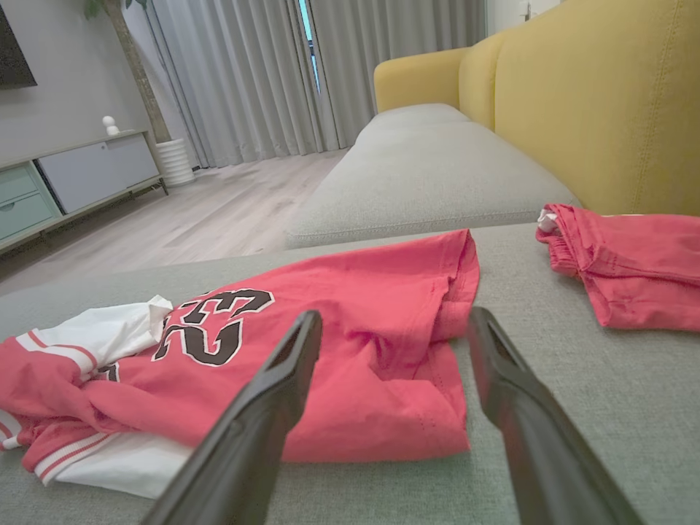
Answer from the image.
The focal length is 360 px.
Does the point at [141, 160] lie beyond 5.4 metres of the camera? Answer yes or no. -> no
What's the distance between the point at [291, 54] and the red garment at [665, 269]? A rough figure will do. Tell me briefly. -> Roughly 3.8 metres.
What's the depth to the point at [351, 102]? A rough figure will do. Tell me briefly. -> Approximately 3.5 metres.
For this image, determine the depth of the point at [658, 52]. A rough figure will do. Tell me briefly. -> Roughly 0.4 metres.
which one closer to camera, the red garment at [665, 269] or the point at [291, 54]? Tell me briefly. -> The red garment at [665, 269] is the nearer one.
